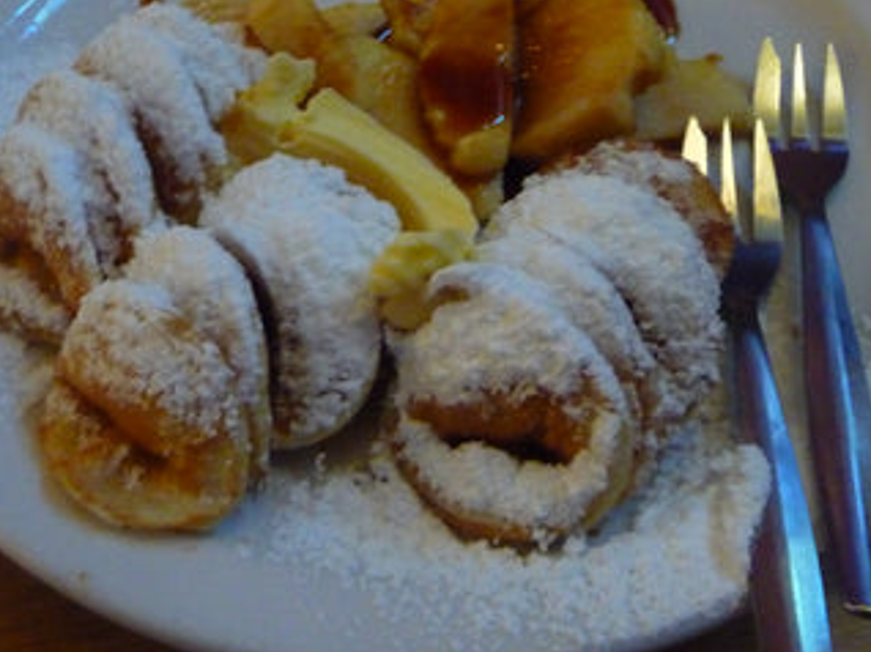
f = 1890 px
Prompt: length the sugar-dusted pastry near <160, 390> please
(in m)
Response: 0.058

Prompt: From this vantage point, how far off is the metal fork near <831, 330>? (in m)
Response: 0.404

Prompt: Is the breadth of the sugar-dusted pastry near <160, 390> smaller than 0.018 m?
Response: Nope

Prompt: what depth is the yellow fruit piece near <576, 47> at
(in m)
Response: 0.465

